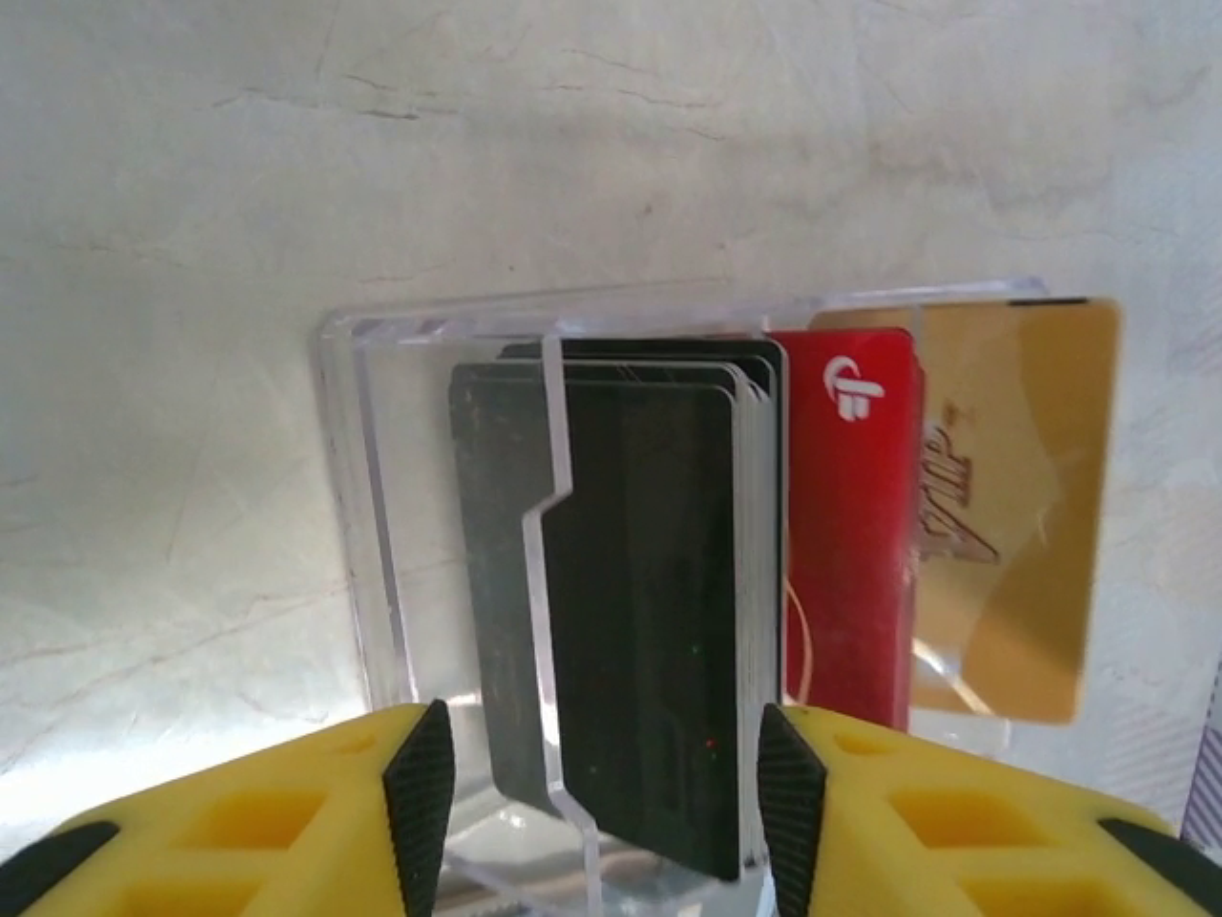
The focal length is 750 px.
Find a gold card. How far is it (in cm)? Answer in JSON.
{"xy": [1020, 373], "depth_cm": 13.8}
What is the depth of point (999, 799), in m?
0.07
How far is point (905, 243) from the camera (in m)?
0.22
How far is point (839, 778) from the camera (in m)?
0.07
